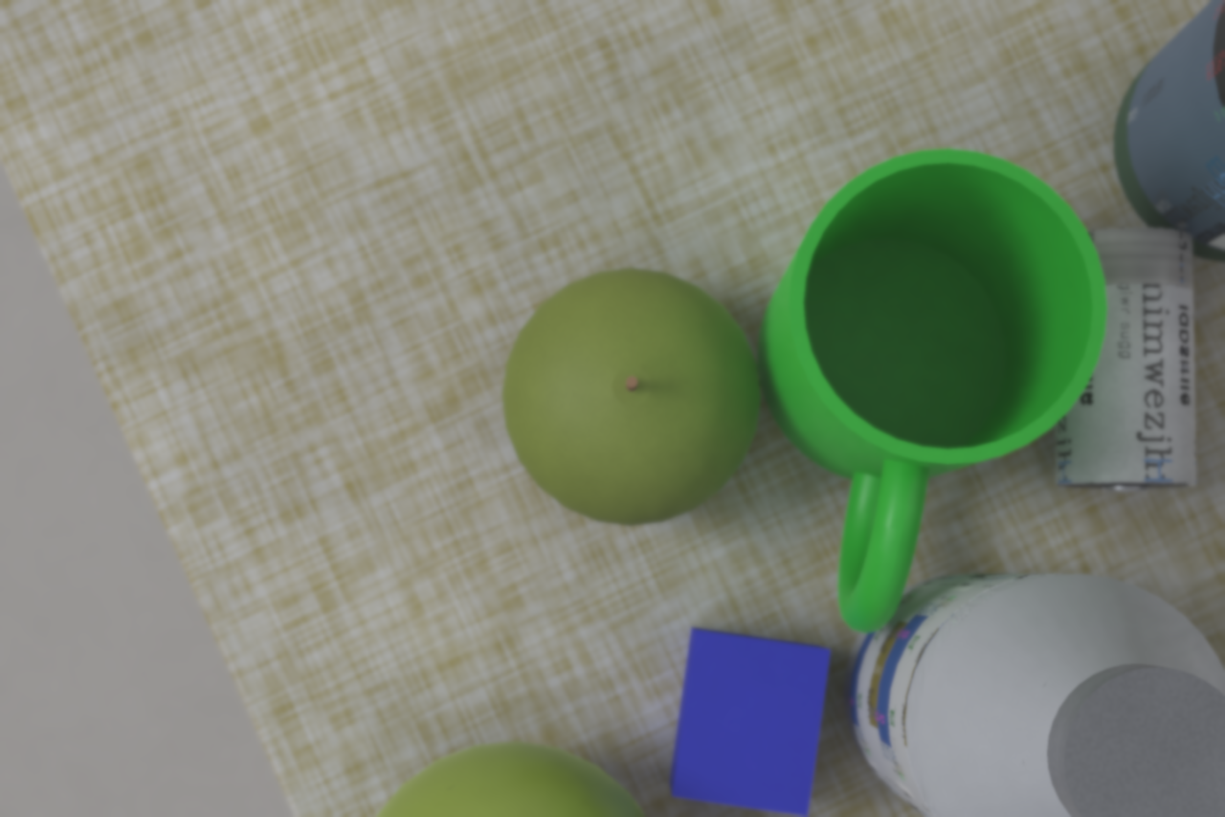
How far is the battery at pixel x=1137, y=371 located from the block at pixel x=748, y=721? A rough figure will do.
12 cm
Guess how far pixel x=316, y=1 is from the lens. A rough figure will do.
52 cm
Would you say the battery at pixel x=1137, y=371 or pixel x=951, y=650 is farther from the camera?
the battery at pixel x=1137, y=371
Tell me the distance from the viewpoint to the block at pixel x=748, y=721. A rough figure will do.
47 cm
Work out how far the mug at pixel x=926, y=342 is from pixel x=832, y=703. A rough figure will do.
9 cm
I want to know how far pixel x=832, y=703 is from the camera. A rough figure will do.
50 cm
